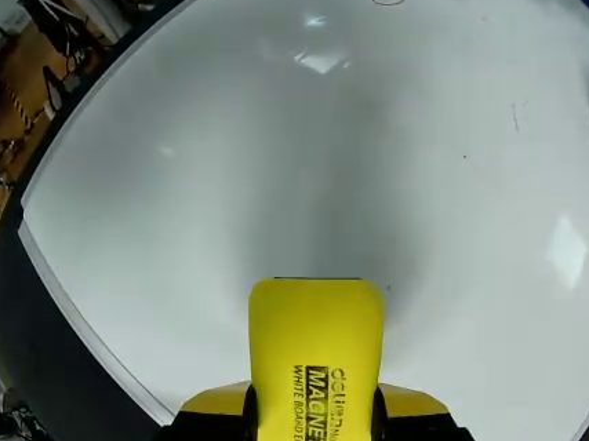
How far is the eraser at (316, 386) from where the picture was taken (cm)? around 9.0 cm
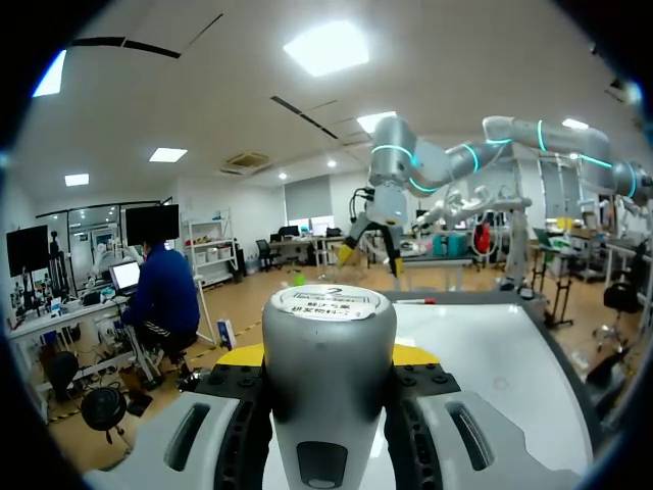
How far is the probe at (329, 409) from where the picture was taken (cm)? around 6.7 cm
